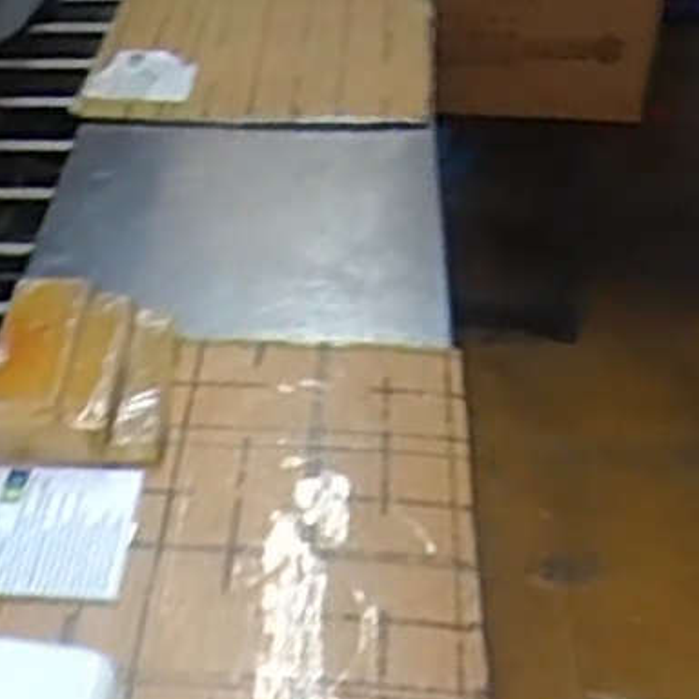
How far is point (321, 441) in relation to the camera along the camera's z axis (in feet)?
1.974

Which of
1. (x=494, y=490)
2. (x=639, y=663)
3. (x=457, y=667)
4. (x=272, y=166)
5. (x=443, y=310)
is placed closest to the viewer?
(x=457, y=667)

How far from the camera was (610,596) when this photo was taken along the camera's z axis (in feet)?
5.155

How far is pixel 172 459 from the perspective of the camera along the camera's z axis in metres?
0.595

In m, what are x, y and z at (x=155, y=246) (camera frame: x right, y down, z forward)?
(-0.113, -0.060, 0.737)

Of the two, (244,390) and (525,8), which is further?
(525,8)

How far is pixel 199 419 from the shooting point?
612mm

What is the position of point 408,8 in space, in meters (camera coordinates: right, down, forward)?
(0.046, -0.263, 0.972)

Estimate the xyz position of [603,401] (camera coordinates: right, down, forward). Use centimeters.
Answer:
(36.4, 7.2, 189.7)

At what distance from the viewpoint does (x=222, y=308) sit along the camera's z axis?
28.03 inches

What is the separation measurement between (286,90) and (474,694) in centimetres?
49.5

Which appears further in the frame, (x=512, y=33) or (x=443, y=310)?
(x=512, y=33)

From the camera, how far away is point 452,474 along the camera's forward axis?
589 mm

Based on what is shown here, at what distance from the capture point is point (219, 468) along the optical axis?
0.587 m

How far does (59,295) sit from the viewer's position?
63.4 centimetres

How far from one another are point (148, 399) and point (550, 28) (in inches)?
44.02

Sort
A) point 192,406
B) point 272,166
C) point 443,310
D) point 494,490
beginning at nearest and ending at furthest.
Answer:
1. point 192,406
2. point 443,310
3. point 272,166
4. point 494,490

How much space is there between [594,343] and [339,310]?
1.337 m

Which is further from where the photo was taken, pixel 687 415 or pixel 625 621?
pixel 687 415

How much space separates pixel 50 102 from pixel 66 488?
0.451 metres

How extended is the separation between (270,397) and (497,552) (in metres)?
1.035

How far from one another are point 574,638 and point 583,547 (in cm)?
13.1

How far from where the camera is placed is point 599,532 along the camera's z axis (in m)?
1.634
